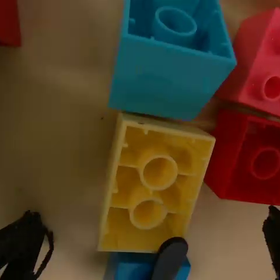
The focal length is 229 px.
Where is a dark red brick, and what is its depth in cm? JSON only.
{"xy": [273, 163], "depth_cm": 9.2}
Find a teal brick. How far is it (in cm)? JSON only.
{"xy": [159, 88], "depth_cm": 7.1}
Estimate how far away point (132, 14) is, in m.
0.072
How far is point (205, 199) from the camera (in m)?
0.113
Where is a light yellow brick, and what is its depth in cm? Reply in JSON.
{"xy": [154, 181], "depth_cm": 8.3}
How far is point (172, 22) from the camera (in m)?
0.073
